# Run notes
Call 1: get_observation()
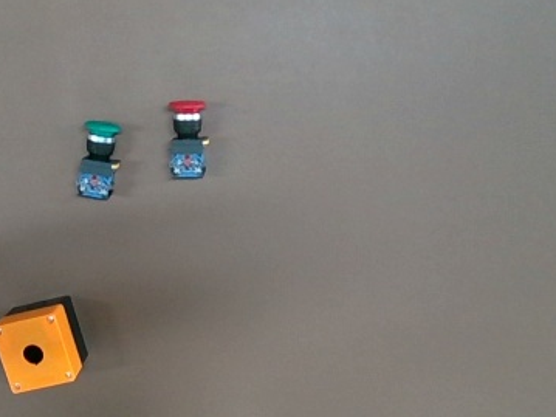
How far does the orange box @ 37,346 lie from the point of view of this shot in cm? 60.7 cm
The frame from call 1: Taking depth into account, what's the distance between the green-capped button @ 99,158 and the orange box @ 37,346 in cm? 21.0 cm
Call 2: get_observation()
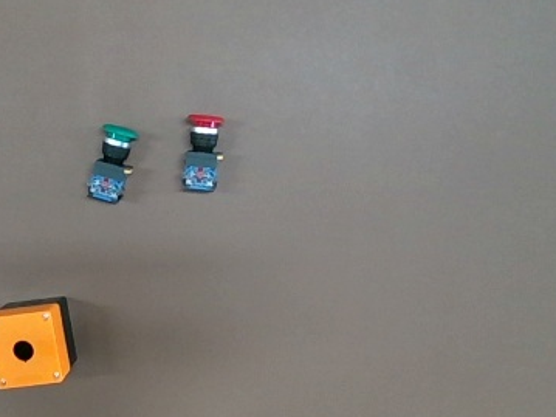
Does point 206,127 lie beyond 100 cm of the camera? no
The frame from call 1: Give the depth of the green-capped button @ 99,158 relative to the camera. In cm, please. 61.6 cm
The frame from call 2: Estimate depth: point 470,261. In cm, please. 68.3 cm
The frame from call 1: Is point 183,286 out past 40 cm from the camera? yes
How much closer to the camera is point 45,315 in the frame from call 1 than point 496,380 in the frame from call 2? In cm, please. 10.4 cm
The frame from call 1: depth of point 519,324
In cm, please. 70.4 cm
